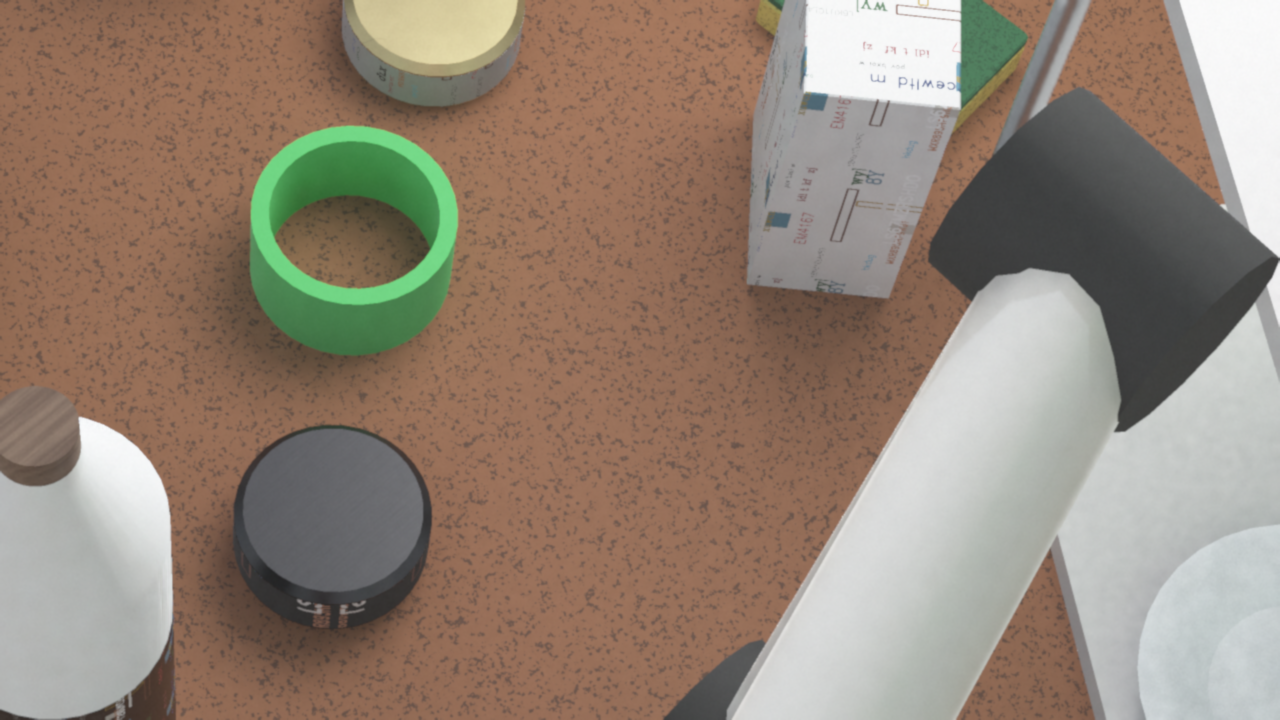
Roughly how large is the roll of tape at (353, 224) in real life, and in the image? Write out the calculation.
Actual size ≈ 10.3 cm
Endpoints: (350, 354), (357, 126)
Size in the image = √((357 − 350)² + (354 − 126)²) = 228 px
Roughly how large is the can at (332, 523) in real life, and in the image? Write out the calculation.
Actual size ≈ 8.8 cm
Endpoints: (332, 425), (332, 628)
Size in the image = 628 − 425 = 203 px
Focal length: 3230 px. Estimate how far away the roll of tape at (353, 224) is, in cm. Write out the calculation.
Depth = focal length × actual size ÷ size in the image = 3230 × 10.3 ÷ 228 = 145.9 cm
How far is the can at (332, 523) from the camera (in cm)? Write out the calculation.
Depth = focal length × actual size ÷ size in the image = 3230 × 8.8 ÷ 203 = 140.0 cm
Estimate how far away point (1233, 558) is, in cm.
142.9
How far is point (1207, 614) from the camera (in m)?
1.42
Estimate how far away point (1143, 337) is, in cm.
91.4
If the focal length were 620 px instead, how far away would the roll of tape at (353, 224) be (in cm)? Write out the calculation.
Depth = focal length × actual size ÷ size in the image = 620 × 10.3 ÷ 228 = 28.0 cm
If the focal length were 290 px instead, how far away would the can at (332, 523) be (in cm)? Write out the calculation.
Depth = focal length × actual size ÷ size in the image = 290 × 8.8 ÷ 203 = 12.6 cm
